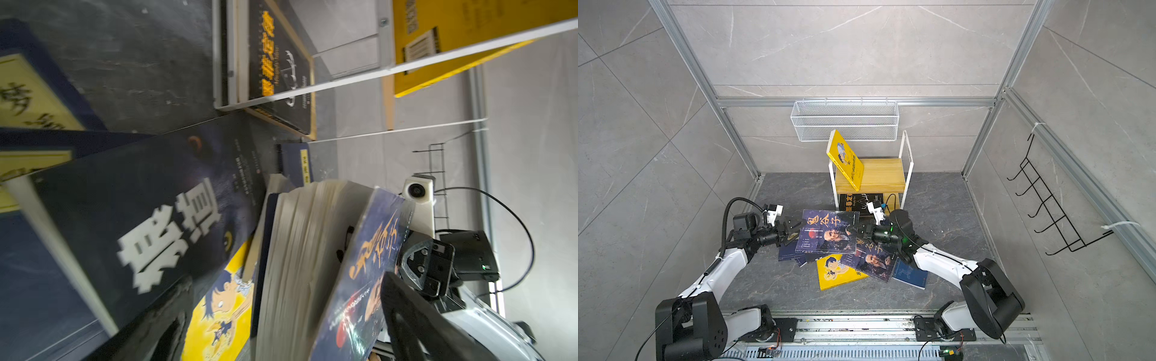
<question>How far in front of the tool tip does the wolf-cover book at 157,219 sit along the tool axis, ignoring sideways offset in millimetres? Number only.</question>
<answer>63</answer>
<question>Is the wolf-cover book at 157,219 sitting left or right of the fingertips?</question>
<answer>left</answer>
